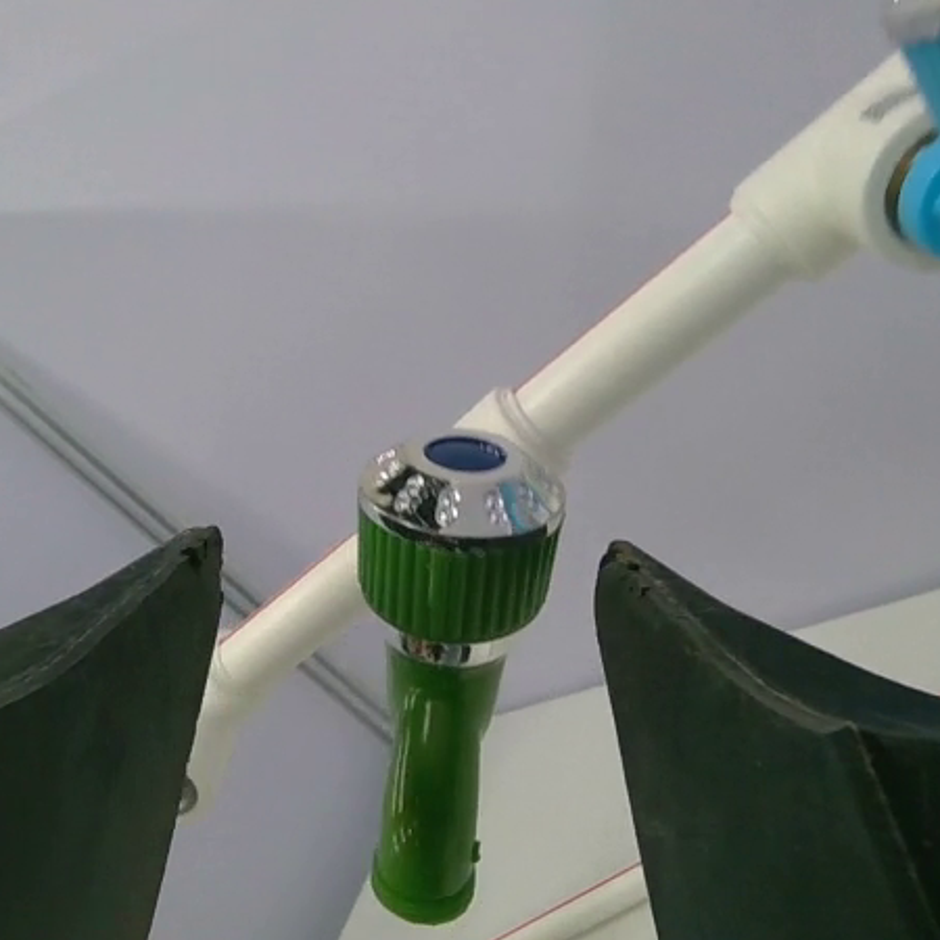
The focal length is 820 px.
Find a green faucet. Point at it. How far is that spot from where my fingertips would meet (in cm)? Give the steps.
Where the fingertips would meet: at (403, 559), depth ≈ 14.9 cm
Green faucet: at (437, 535), depth ≈ 13.4 cm
Ahead = object depth - fingertip depth = 13.4 - 14.9 = -1.5 cm
Right of the fingertips ≈ 0.6 cm
Down from the fingertips ≈ -0.6 cm
Distance = √(ahead² + right² + down²) = √((-1.5)² + 0.6² + (-0.6)²) = 1.7 cm
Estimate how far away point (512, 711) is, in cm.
92.7
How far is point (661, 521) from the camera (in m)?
0.67
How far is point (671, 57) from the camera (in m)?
0.45
